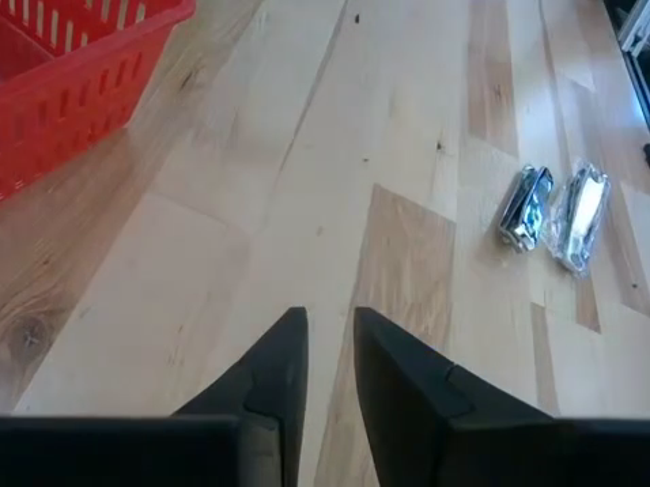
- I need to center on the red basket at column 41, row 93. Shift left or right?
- Left
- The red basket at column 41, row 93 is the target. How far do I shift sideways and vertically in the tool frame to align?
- 2.8 inches left; 2.1 inches up
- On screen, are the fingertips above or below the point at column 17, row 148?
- Below
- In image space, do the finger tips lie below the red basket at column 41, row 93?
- Yes
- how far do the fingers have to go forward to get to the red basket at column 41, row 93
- About 0.5 inches
